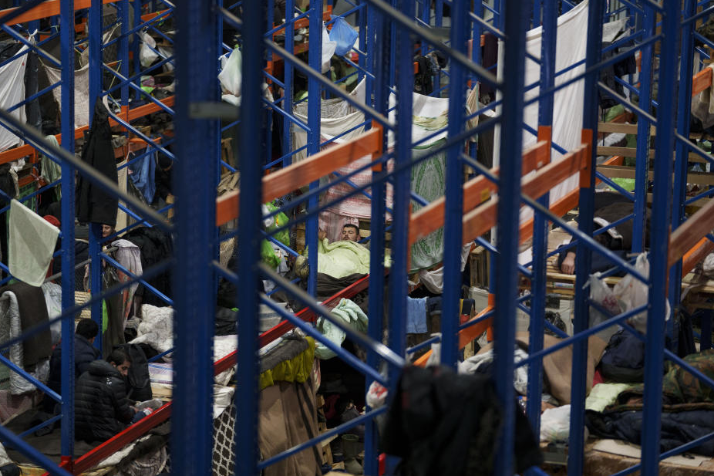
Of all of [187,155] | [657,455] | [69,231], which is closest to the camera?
[187,155]

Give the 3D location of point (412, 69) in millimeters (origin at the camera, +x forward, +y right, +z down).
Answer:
(10434, 260, -785)

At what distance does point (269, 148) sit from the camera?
2900 centimetres

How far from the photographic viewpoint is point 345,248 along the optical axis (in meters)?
24.3

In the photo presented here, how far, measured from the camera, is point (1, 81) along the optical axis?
2372 centimetres

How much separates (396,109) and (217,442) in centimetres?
812

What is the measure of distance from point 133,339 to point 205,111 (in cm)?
1309

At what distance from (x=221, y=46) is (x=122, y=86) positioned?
356cm

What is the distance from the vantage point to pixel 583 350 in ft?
39.8

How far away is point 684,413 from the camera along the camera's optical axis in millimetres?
14170

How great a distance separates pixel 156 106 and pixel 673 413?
45.0 feet

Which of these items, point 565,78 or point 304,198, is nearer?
point 304,198

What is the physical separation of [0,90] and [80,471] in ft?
27.6

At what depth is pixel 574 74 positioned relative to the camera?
2042 centimetres

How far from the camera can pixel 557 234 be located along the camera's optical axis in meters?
20.1

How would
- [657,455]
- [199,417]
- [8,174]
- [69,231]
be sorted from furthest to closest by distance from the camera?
1. [8,174]
2. [69,231]
3. [657,455]
4. [199,417]

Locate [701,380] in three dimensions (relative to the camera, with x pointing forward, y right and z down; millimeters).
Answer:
(14382, 2206, 914)

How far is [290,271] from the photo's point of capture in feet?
79.5

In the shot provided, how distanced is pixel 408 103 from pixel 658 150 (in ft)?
3.94

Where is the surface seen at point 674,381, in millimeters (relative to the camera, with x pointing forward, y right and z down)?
(14514, 2052, 927)

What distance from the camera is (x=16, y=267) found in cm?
1718

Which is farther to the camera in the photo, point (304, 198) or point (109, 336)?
point (109, 336)
